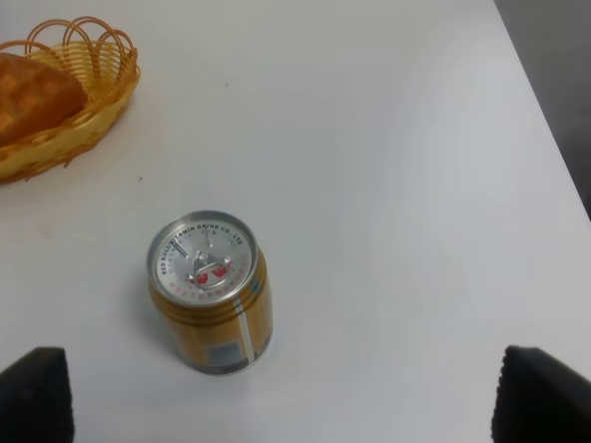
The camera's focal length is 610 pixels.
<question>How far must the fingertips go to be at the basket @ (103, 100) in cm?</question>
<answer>It's 37.9 cm.</answer>
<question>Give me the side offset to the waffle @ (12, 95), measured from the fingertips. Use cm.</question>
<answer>My estimate is 18.2 cm to the left.</answer>
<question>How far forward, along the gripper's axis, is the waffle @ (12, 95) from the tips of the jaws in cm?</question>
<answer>Around 35.9 cm forward.</answer>
